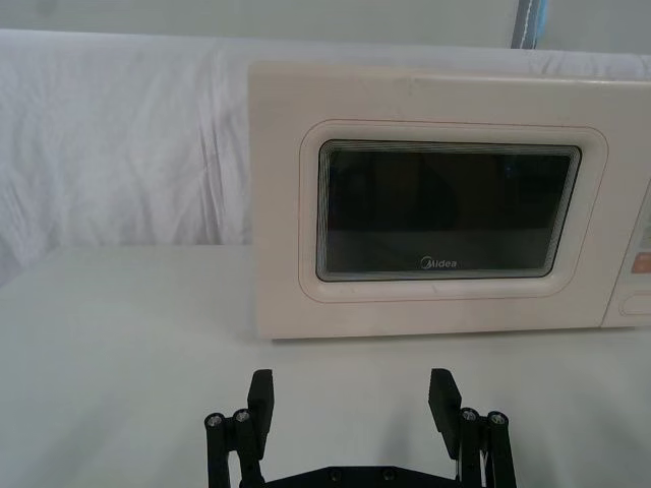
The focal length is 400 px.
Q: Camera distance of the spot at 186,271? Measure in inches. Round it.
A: Around 22 inches.
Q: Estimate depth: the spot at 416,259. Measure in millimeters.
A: 371 millimeters, roughly.
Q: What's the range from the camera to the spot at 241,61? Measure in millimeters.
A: Somewhere near 609 millimeters.
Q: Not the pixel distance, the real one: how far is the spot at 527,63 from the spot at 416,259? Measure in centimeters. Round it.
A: About 48 centimeters apart.
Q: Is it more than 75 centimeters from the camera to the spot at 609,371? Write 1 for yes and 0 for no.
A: 0
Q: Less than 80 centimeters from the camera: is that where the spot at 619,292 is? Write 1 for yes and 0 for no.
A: 1
